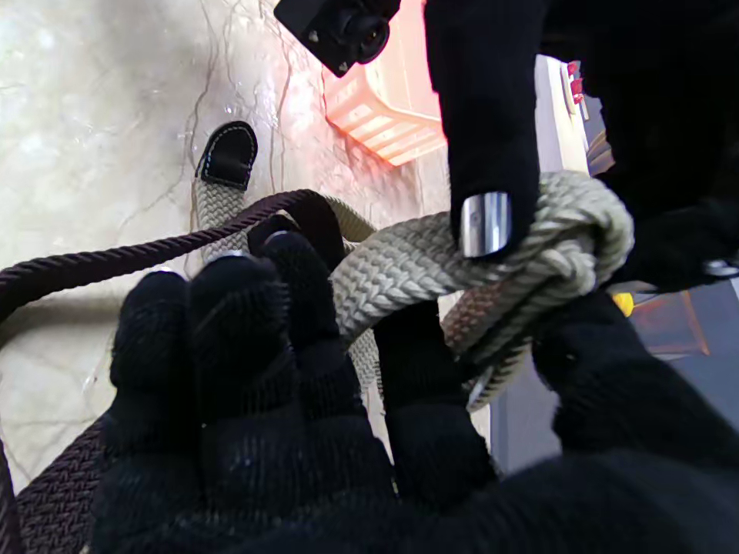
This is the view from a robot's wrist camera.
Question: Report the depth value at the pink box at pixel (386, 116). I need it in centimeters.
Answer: 37.4 centimeters.

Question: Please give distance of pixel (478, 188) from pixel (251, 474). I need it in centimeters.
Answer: 7.5 centimeters.

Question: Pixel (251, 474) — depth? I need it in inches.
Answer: 2.7 inches.

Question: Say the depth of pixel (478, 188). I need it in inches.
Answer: 3.9 inches.

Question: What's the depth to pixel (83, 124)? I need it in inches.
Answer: 7.7 inches.

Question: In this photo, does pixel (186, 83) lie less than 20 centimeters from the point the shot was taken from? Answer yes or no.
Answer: No.

